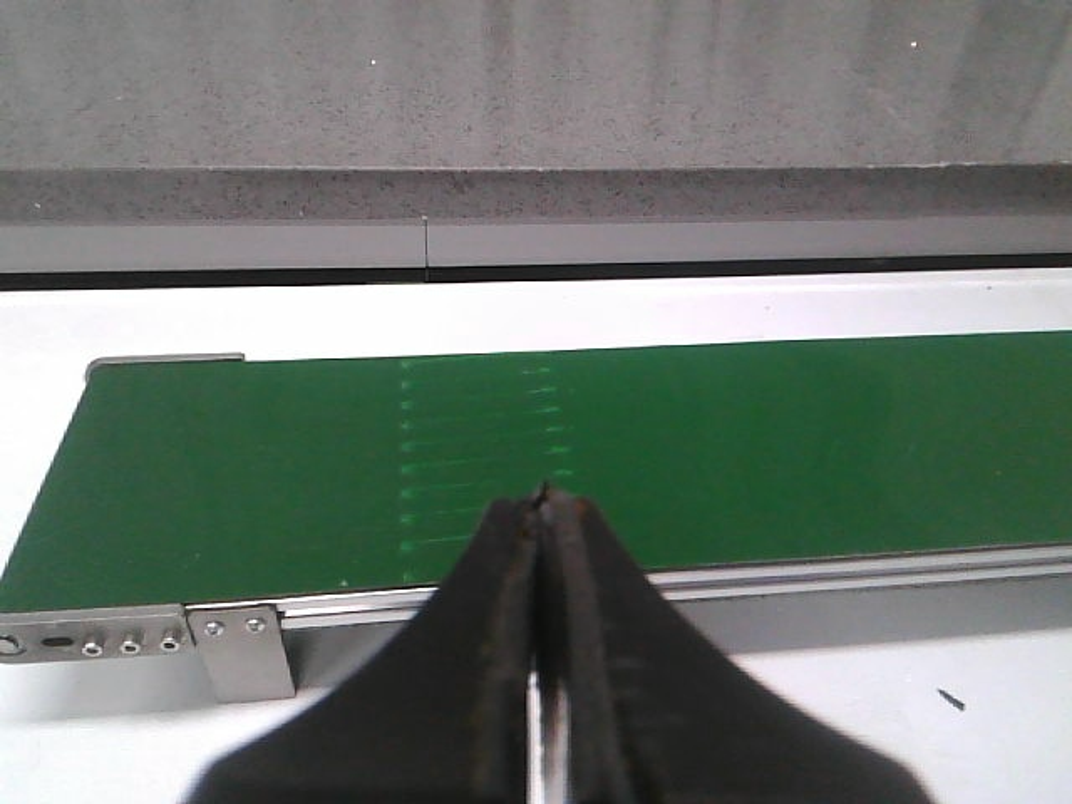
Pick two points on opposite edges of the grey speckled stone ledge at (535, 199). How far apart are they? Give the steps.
Actual size ≈ 3.4 cm
Opposite edges: (535, 171), (536, 218)
Apparent size = √((536 − 535)² + (218 − 171)²) = 47 px
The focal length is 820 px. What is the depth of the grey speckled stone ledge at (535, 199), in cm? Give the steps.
Depth = focal length × actual size / apparent size = 820 × 3.4 / 47 = 59.3 cm
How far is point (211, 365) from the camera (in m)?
0.43
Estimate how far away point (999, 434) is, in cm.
41.9
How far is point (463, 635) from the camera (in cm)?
7.8
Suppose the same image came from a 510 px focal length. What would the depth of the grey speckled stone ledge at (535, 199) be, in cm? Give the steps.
Depth = focal length × actual size / apparent size = 510 × 3.4 / 47 = 36.9 cm
